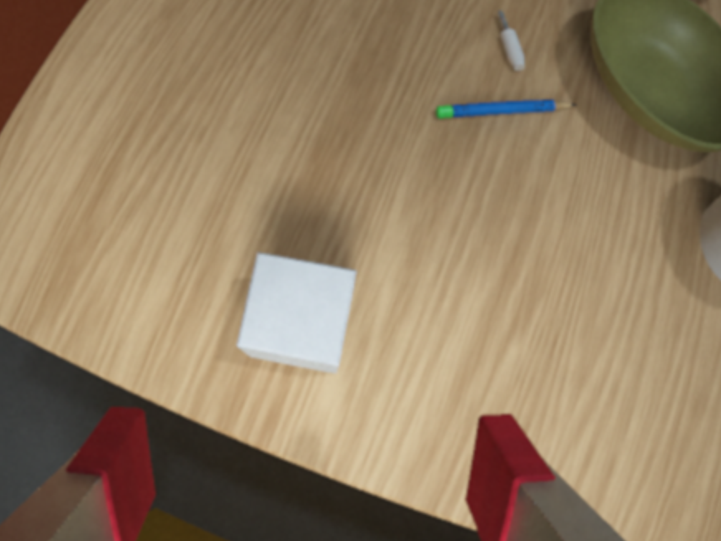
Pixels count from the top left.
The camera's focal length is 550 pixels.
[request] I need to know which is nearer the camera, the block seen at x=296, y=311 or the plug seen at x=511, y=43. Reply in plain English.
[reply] For the block seen at x=296, y=311 versus the plug seen at x=511, y=43, closer to the camera is the block.
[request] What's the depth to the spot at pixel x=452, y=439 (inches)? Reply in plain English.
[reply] The depth of the spot at pixel x=452, y=439 is 9.7 inches.
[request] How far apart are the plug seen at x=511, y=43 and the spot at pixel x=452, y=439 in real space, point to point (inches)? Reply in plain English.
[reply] The actual distance between the plug seen at x=511, y=43 and the spot at pixel x=452, y=439 is close to 8.7 inches.
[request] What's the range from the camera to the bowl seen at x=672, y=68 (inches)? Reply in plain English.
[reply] The camera sees the bowl seen at x=672, y=68 at a depth of 12.2 inches.
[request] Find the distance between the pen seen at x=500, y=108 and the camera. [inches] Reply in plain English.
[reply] The scene depth at the pen seen at x=500, y=108 is 11.2 inches.
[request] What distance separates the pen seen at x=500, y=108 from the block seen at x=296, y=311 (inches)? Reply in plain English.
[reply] The distance of the pen seen at x=500, y=108 from the block seen at x=296, y=311 is about 6.4 inches.
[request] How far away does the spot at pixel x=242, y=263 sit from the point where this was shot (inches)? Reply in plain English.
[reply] The camera sees the spot at pixel x=242, y=263 at a depth of 10.3 inches.
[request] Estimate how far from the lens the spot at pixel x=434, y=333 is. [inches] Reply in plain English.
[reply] As far as I can tell, the spot at pixel x=434, y=333 is 10.2 inches from the camera.
